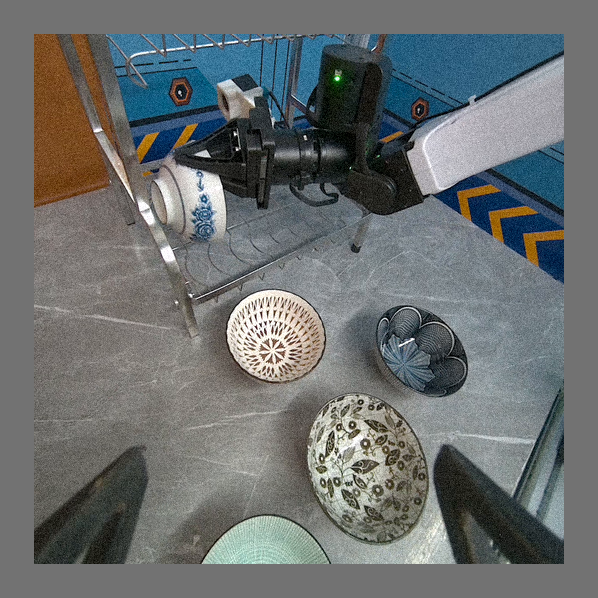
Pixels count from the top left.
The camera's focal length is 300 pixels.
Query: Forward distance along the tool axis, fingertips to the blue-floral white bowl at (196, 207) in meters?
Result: 0.272 m.
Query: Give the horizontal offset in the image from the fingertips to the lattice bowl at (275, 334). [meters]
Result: Left 0.022 m.
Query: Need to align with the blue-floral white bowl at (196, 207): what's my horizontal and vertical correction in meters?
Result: Left 0.107 m, then up 0.020 m.
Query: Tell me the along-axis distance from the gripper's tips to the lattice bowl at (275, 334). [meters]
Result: 0.259 m.
